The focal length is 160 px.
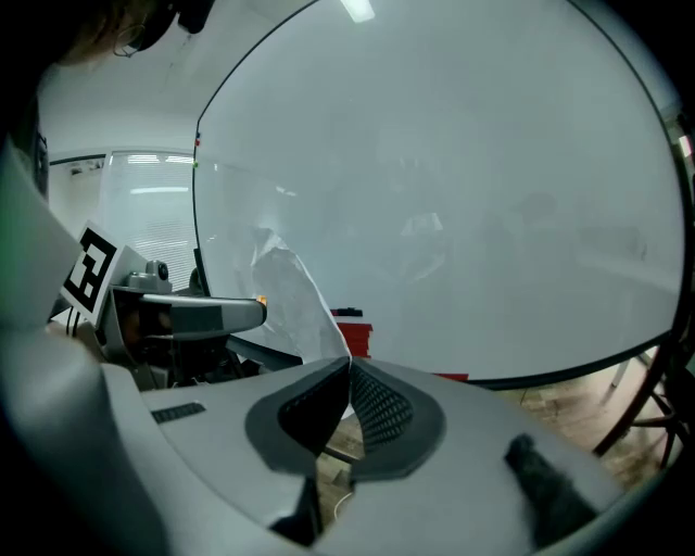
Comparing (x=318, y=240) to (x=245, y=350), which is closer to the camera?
(x=318, y=240)

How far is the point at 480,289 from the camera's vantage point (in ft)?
0.454

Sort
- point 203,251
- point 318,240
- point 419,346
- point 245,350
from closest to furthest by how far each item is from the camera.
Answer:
point 419,346
point 318,240
point 245,350
point 203,251

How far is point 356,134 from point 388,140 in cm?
4.1

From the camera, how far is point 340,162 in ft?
0.571

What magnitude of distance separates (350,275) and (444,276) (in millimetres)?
106

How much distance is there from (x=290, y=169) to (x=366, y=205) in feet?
0.450

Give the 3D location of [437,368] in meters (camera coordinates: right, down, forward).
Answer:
(0.109, 0.115, 0.176)

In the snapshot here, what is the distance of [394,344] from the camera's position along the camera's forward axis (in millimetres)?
196

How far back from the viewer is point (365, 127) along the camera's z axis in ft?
0.491

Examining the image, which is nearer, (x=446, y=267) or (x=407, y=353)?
(x=446, y=267)

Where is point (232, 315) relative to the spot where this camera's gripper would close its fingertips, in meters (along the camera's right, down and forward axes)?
(-0.087, -0.022, 0.007)

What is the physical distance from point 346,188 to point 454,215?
120 mm

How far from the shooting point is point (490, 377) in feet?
0.475

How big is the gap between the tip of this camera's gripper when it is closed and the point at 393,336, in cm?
10.9

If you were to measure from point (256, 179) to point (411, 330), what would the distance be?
13.56 inches

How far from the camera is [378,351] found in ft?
0.685

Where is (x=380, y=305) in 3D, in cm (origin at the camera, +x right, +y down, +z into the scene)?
(3.7, 3.4, 19.3)

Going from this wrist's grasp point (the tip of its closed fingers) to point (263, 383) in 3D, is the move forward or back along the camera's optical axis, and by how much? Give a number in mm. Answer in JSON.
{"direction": "back", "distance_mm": 46}

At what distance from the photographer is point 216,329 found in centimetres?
10.4

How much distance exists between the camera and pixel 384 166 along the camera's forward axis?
0.501 ft

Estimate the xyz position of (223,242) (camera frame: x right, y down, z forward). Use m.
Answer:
(-0.319, -0.087, 0.348)

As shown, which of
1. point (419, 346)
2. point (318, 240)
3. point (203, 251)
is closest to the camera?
point (419, 346)

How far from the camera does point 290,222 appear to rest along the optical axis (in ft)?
0.740

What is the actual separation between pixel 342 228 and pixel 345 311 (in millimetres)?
107

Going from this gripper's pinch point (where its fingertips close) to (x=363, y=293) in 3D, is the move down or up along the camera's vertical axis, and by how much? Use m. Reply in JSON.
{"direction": "up", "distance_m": 0.033}

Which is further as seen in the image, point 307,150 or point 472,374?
point 307,150
